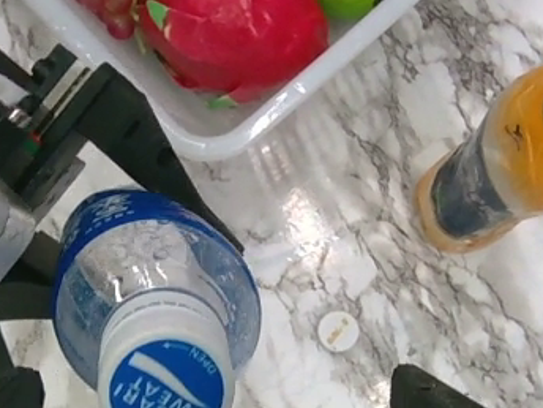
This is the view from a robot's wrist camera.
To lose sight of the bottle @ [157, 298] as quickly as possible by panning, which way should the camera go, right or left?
Right.
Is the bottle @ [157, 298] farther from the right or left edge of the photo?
Right.
